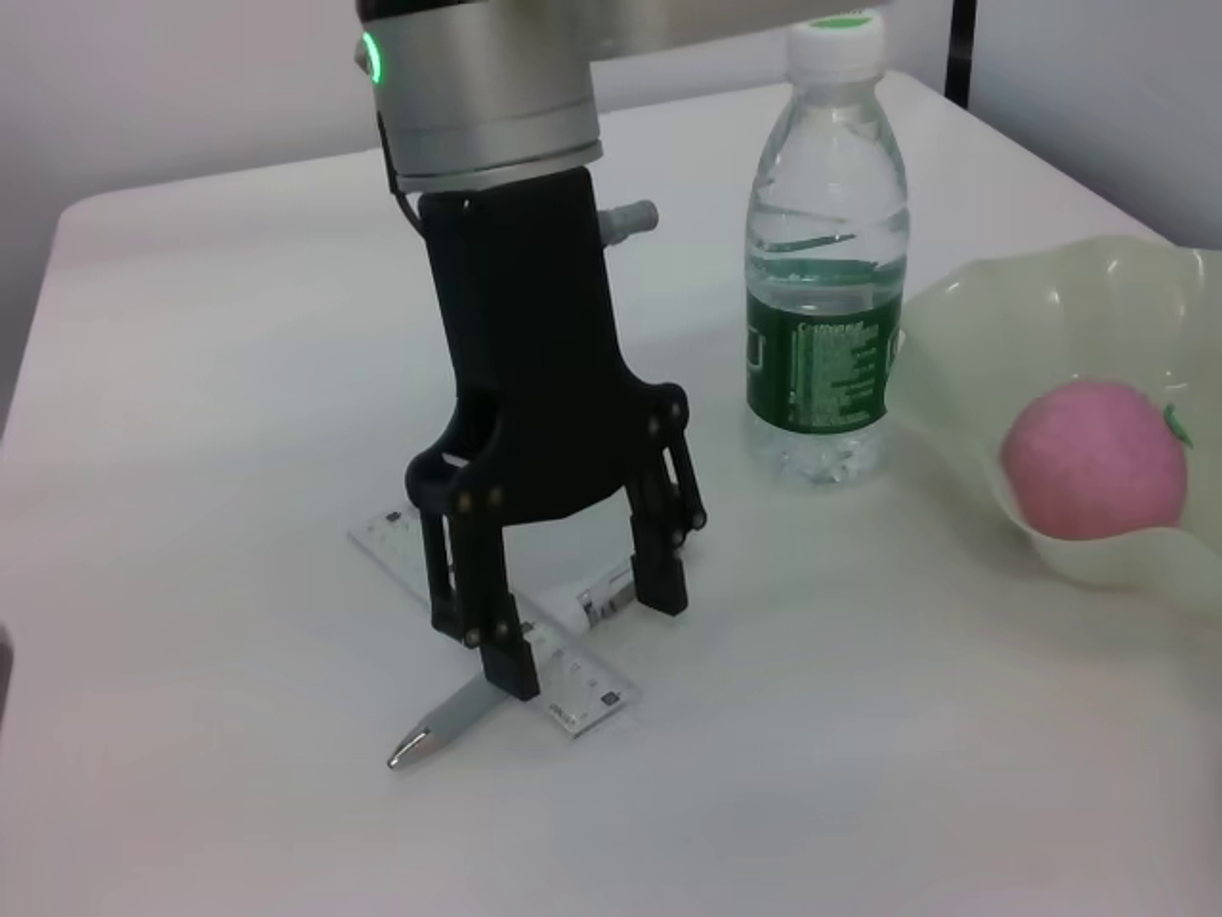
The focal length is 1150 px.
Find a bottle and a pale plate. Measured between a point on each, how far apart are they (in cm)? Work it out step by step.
Bottle: pixel (821, 287), depth ~ 41.6 cm
Pale plate: pixel (1146, 554), depth ~ 36.2 cm
Offset across the image ~ 12.9 cm
Depth offset = 41.6 - 36.2 = 5.4 cm
Total distance = sqrt(offset across the image**2 + depth offset**2) = sqrt(12.9**2 + 5.4**2) = 14.0 cm
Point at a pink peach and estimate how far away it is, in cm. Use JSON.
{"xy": [1093, 461], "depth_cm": 39.0}
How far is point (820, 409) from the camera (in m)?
0.442
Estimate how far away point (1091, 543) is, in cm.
36.2
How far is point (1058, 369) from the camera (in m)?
0.500
